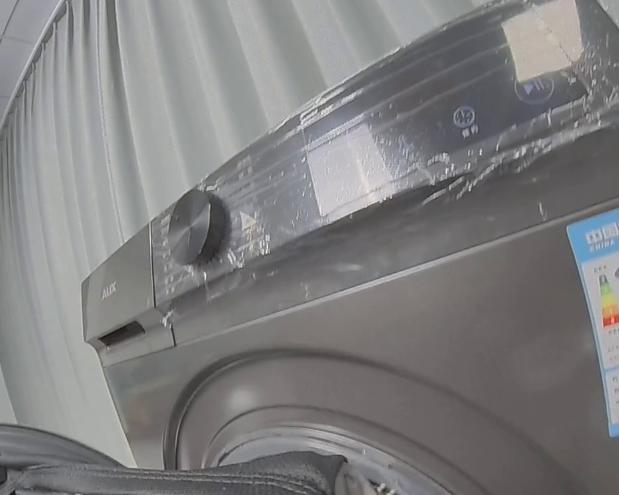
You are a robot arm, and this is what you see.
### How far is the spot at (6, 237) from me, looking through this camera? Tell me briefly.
Depth: 221.2 cm.

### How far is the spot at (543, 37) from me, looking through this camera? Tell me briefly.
Depth: 13.8 cm.

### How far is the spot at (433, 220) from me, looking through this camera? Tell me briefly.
Depth: 17.3 cm.

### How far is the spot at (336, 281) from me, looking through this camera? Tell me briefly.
Depth: 20.5 cm.

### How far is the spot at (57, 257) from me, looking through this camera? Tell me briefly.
Depth: 155.0 cm.

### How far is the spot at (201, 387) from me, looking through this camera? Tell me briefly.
Depth: 29.6 cm.

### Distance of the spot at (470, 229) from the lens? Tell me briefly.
16.4 cm or so.

